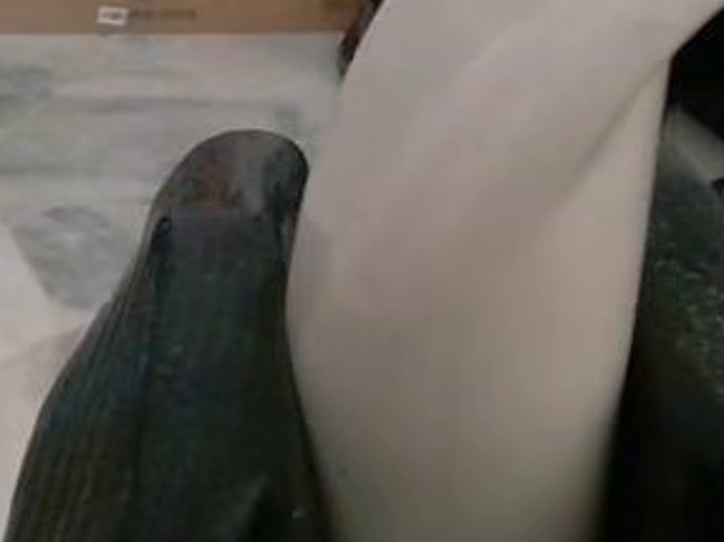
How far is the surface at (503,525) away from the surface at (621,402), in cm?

1.1 cm.

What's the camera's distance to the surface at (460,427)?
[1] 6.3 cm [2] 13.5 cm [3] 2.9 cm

[1]

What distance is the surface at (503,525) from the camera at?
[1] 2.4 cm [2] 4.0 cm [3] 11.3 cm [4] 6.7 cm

[4]

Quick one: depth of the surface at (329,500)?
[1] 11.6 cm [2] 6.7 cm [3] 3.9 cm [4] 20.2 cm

[2]

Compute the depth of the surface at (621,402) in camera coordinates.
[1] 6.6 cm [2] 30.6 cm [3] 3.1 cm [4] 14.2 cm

[1]

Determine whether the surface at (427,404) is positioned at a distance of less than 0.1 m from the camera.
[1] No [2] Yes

[2]

